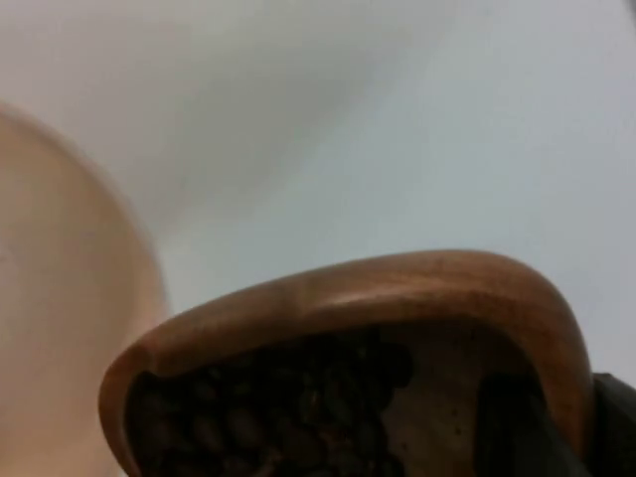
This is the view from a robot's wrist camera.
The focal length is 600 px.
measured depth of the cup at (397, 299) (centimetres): 9.2
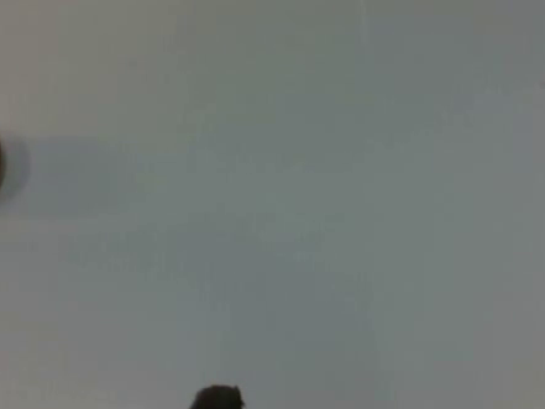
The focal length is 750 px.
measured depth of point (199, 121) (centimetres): 57.5
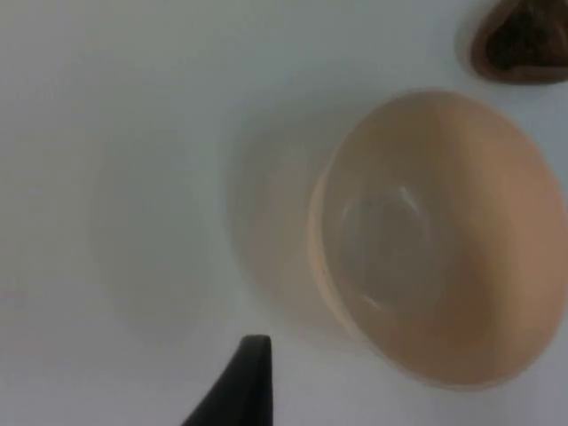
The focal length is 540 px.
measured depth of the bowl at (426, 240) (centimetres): 34.1
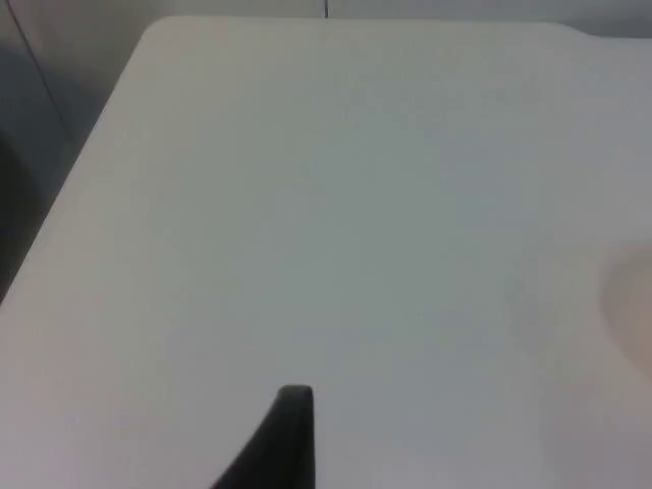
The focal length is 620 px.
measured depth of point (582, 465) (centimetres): 39.6
